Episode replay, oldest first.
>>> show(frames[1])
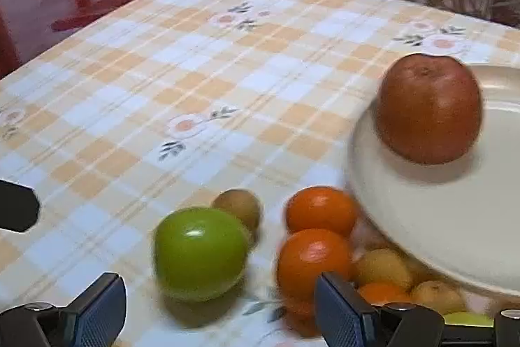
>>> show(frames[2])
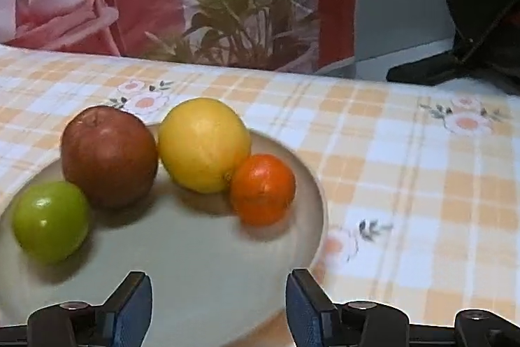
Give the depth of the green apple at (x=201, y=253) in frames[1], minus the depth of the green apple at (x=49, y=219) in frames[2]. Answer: -4.6 centimeters
